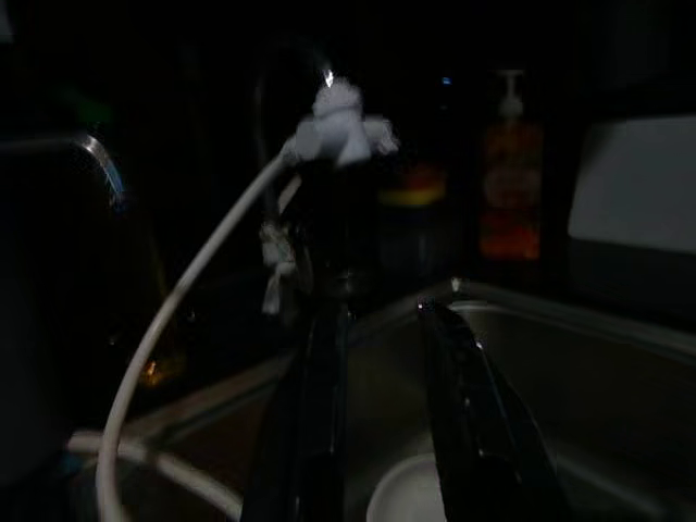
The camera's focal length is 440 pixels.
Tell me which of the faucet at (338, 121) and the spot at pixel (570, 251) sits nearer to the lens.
faucet at (338, 121)
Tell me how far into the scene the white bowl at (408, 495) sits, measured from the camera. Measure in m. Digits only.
0.448
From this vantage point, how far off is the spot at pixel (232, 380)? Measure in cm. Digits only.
44.1
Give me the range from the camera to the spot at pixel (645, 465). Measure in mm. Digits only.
471
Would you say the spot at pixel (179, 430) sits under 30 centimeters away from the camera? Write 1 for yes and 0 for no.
0
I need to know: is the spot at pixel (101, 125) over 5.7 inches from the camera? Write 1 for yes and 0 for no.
1
